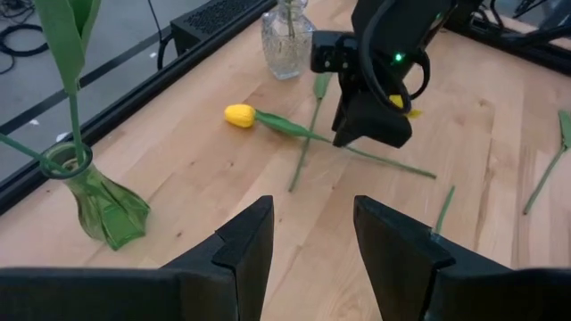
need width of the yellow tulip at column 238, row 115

1.7 in

